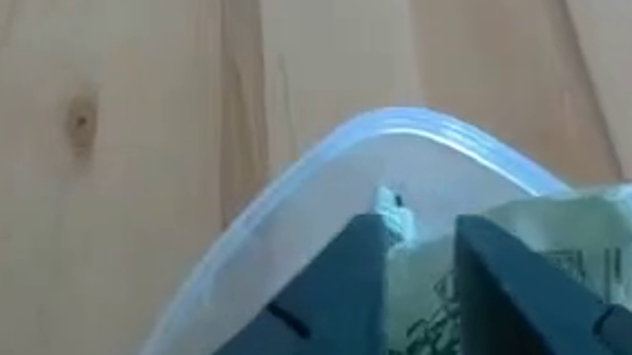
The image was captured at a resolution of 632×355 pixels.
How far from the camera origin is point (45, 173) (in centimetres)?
18.5

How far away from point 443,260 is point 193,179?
3.19 inches

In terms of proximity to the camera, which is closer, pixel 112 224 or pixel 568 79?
pixel 112 224

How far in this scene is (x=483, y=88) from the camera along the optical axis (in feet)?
0.67

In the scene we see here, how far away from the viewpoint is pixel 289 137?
7.59 inches

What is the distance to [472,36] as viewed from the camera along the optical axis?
210 millimetres

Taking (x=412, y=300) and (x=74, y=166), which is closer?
(x=412, y=300)

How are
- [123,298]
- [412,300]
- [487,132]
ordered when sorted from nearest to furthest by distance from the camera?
[412,300] < [123,298] < [487,132]

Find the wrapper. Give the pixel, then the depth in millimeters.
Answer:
(606,235), 123 millimeters

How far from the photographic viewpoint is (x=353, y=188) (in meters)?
0.14

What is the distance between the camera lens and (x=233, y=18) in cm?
20.6

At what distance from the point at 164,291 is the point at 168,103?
0.164 feet

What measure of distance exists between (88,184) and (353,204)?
7.5 centimetres

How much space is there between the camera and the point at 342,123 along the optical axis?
0.641ft

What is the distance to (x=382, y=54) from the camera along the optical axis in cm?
20.5

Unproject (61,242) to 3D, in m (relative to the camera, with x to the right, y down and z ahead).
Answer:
(-0.060, 0.015, 0.178)

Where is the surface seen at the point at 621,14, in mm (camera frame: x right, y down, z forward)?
(95, -51, 217)

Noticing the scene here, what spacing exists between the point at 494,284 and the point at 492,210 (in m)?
0.04
